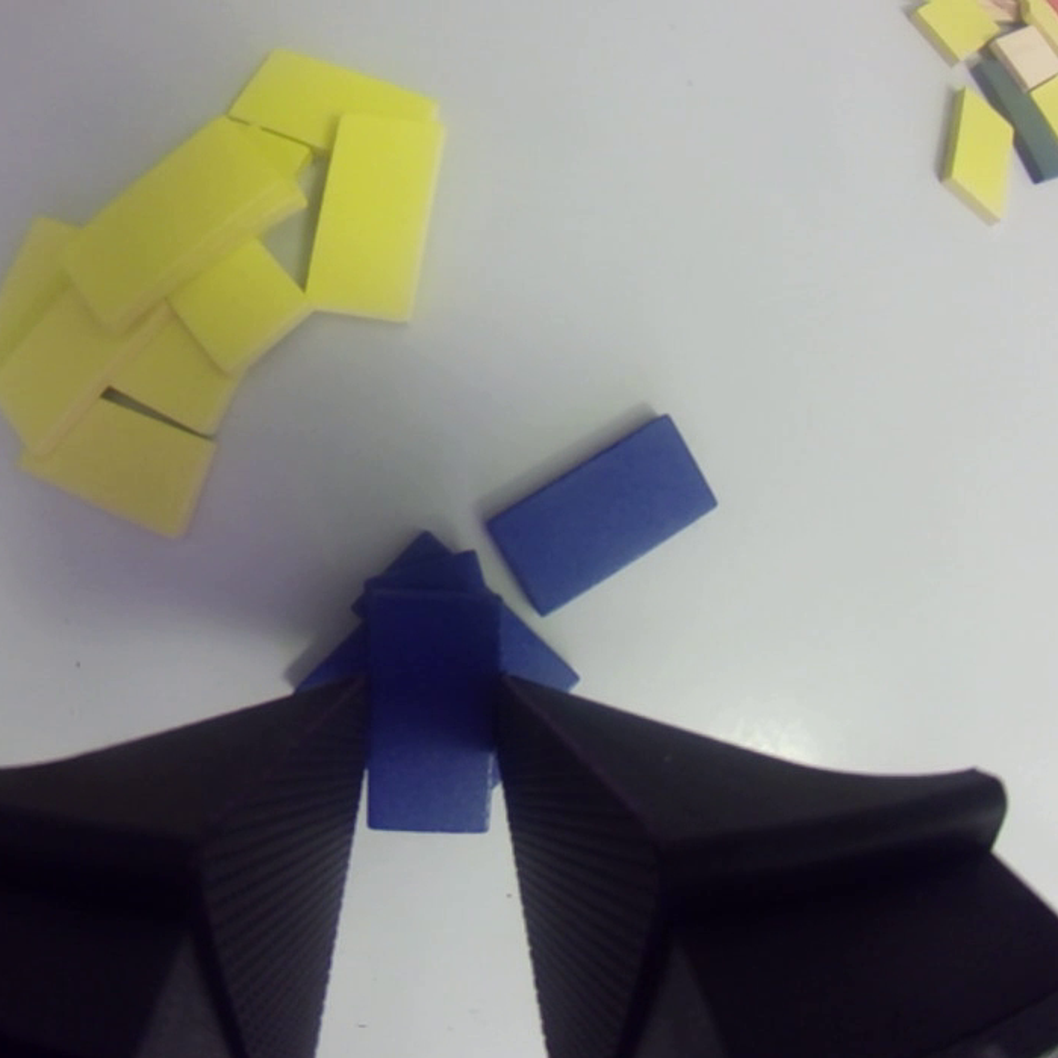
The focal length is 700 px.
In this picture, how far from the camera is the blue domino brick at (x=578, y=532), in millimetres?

approx. 130 mm

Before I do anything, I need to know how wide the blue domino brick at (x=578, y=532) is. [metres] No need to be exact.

approx. 0.02 m

